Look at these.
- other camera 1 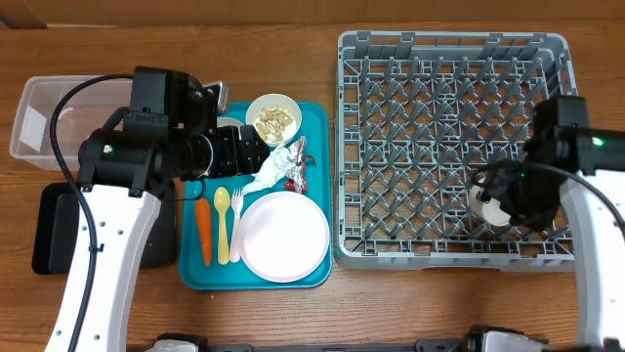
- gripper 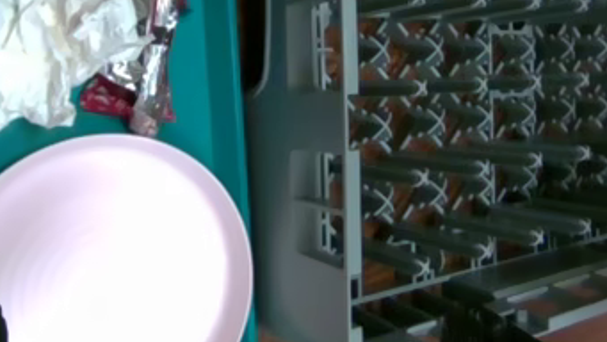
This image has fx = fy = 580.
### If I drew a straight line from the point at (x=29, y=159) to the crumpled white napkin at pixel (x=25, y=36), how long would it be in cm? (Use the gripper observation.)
6.4

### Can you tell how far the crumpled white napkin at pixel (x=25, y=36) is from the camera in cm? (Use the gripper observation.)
27.2

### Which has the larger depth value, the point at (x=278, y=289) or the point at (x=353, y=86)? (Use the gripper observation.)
point at (x=278, y=289)

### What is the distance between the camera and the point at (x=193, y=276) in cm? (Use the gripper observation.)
36.9

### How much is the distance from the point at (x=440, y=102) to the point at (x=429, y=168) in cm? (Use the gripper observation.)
8.2

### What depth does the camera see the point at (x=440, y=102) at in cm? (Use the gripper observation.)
47.0

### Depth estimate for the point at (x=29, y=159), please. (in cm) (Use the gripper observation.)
28.7

